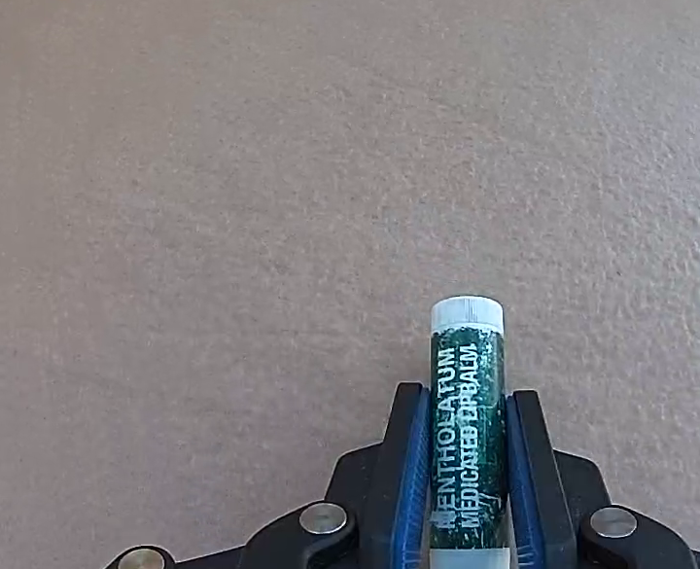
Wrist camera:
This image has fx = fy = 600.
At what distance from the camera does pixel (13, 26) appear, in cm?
18.6 cm.

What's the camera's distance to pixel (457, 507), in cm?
10.5 cm.

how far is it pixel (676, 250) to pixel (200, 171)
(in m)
0.140 m.

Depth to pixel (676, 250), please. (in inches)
6.2 in.

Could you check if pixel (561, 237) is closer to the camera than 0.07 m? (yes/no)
No.

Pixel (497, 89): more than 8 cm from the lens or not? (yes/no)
Yes.

